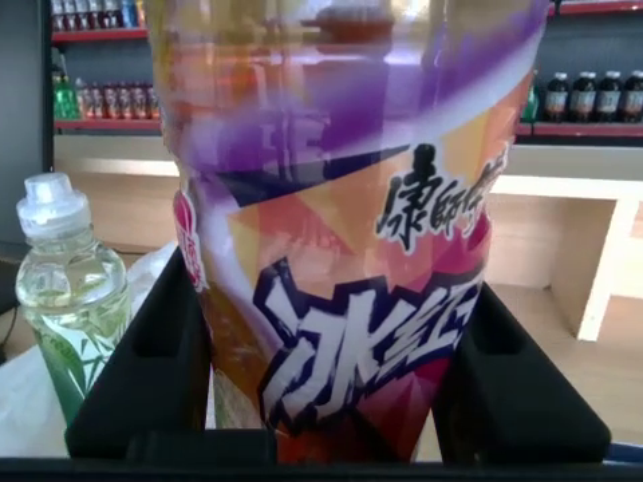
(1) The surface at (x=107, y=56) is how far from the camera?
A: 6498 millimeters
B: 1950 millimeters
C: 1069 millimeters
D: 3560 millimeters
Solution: B
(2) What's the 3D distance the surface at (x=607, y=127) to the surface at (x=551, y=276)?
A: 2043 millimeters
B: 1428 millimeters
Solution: B
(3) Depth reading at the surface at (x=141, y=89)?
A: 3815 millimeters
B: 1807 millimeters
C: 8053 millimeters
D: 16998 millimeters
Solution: B
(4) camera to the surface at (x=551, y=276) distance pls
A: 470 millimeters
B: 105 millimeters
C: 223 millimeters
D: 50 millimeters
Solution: A
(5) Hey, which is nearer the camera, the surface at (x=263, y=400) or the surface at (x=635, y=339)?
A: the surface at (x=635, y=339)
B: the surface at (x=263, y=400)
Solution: B
